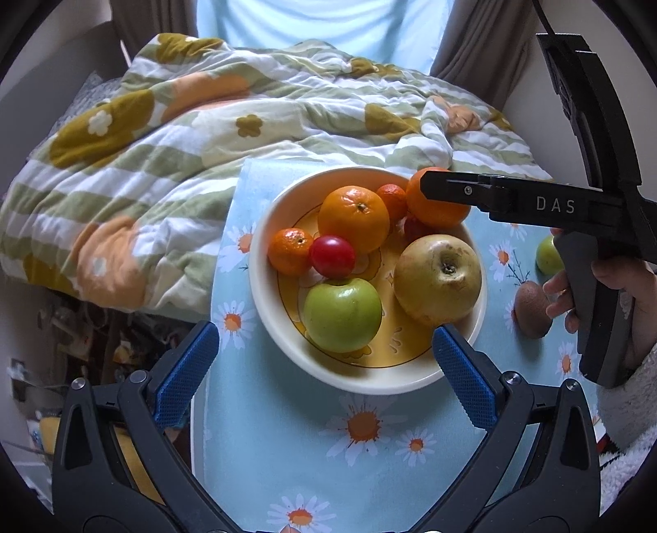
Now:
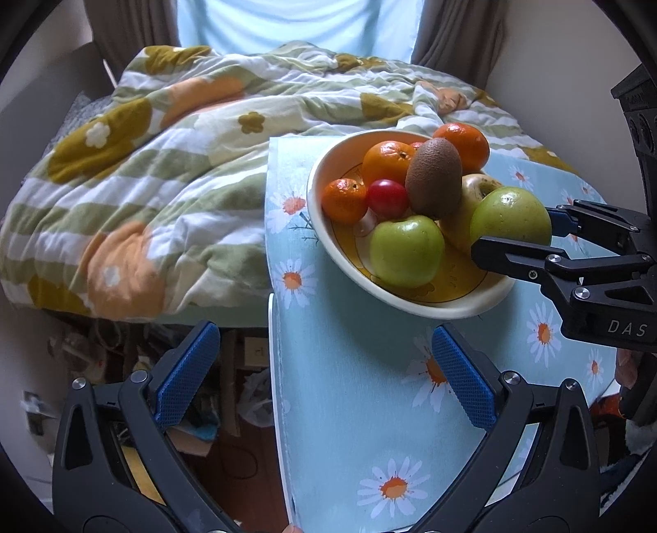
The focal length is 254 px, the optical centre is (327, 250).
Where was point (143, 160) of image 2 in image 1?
[139, 154]
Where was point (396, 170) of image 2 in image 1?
[350, 224]
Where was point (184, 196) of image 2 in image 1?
[173, 195]
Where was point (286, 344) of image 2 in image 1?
[219, 380]
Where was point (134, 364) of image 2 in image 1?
[116, 347]
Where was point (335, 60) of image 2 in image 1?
[349, 65]
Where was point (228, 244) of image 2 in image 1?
[204, 253]
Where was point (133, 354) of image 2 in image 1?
[116, 338]
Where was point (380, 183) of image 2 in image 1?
[326, 241]
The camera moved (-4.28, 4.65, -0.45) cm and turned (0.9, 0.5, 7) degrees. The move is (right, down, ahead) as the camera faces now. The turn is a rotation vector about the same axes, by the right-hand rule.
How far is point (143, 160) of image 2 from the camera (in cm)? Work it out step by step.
Match in image 1: (139, 154)
Lens distortion: too large to triangulate
Estimated depth: about 44.6 cm
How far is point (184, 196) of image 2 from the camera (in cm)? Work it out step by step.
Match in image 1: (173, 195)
Lens distortion: too large to triangulate
Estimated depth: about 46.5 cm
